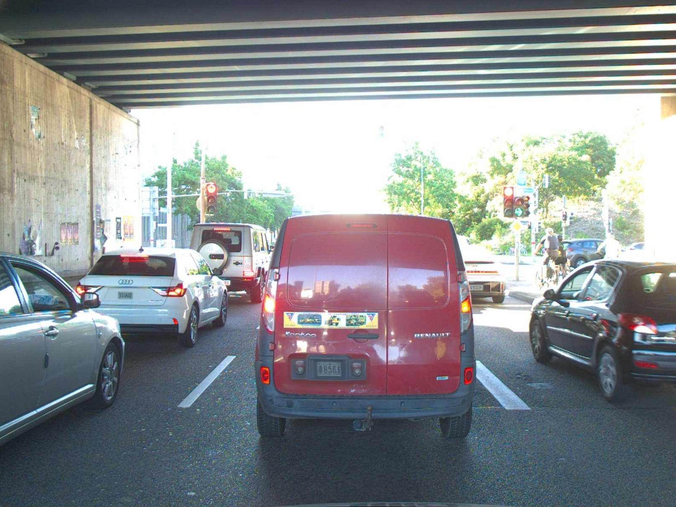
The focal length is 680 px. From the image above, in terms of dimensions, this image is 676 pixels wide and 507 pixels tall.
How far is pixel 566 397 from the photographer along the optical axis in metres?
7.01

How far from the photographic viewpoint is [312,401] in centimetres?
504

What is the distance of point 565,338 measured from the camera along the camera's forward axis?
8314 millimetres

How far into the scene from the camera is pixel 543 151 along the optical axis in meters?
68.2

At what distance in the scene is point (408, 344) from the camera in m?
5.05

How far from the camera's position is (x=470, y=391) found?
5.06 metres

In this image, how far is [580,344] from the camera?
781cm

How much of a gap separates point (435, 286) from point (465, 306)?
0.89ft

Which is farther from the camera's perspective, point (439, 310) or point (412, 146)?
point (412, 146)

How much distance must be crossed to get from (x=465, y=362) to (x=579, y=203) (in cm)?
6936

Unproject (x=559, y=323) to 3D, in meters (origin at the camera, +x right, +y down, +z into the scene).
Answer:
(2.82, 0.85, 8.59)

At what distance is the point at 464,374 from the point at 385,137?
21787 millimetres

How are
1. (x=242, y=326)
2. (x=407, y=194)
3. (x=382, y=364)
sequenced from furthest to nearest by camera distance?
(x=407, y=194) → (x=242, y=326) → (x=382, y=364)

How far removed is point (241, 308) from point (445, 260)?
1156 cm

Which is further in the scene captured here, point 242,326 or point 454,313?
point 242,326

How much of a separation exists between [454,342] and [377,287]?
0.70 m

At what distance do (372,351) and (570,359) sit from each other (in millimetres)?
4466

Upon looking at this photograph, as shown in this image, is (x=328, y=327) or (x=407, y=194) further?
(x=407, y=194)

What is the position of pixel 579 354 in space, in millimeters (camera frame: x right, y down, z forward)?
(2988, 1195, 8320)

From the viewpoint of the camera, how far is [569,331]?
26.4 feet

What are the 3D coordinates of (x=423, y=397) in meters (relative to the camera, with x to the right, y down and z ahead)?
(0.63, 1.01, 5.00)

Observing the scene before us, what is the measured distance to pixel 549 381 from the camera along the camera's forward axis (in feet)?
25.7

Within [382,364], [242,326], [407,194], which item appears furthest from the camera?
[407,194]
